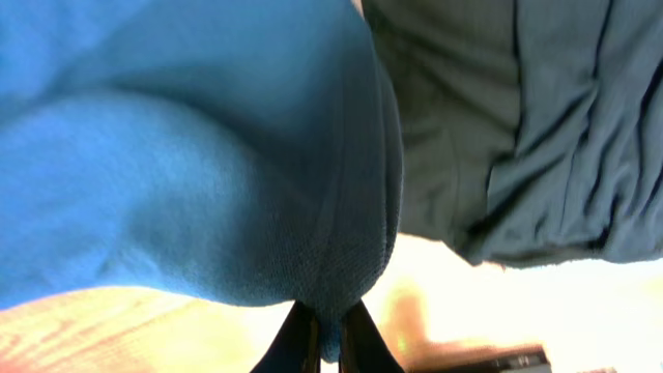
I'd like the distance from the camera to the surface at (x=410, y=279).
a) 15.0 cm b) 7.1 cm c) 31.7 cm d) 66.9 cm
c
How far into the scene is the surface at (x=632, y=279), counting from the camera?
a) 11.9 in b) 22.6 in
a
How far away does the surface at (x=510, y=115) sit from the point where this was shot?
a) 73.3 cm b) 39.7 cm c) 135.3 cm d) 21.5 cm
d
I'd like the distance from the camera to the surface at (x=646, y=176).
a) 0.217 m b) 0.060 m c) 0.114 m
a
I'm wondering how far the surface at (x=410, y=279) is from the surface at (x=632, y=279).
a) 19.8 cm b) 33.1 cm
a
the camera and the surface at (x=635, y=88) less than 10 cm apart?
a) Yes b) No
b
